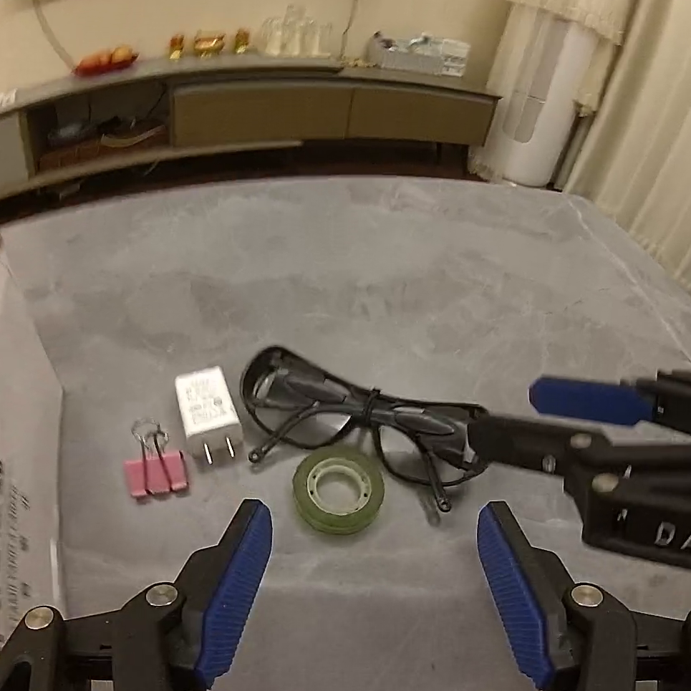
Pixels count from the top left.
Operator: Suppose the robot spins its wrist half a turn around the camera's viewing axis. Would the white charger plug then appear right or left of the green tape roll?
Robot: Right
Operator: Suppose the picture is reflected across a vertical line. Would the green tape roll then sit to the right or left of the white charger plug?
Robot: Left
